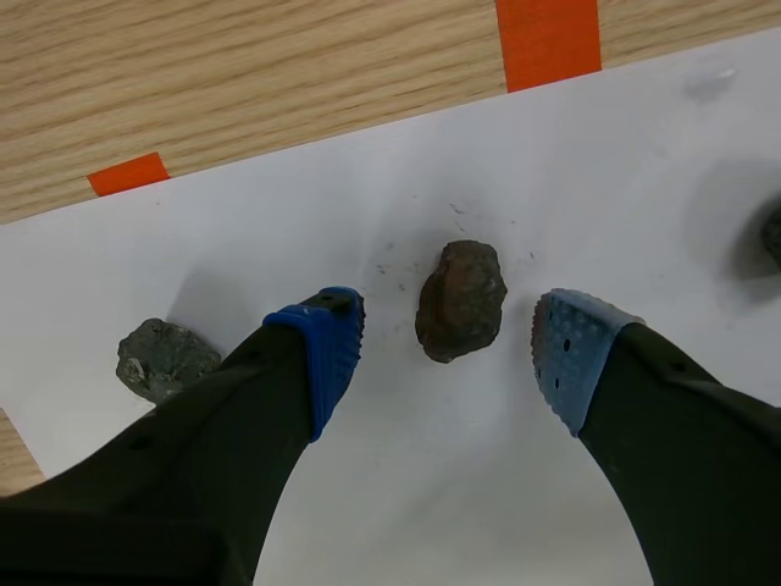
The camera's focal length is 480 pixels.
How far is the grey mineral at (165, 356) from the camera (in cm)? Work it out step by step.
True span ≈ 2.0 cm
Opposite edges: (132, 390), (191, 331)
Span in pixels = √((191 - 132)² + (390 - 331)²) = 83 px
Depth = focal length × true span / span in pixels = 480 × 2.0 / 83 = 11.6 cm
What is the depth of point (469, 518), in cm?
15.7
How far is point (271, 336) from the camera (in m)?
0.104
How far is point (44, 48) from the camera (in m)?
0.107
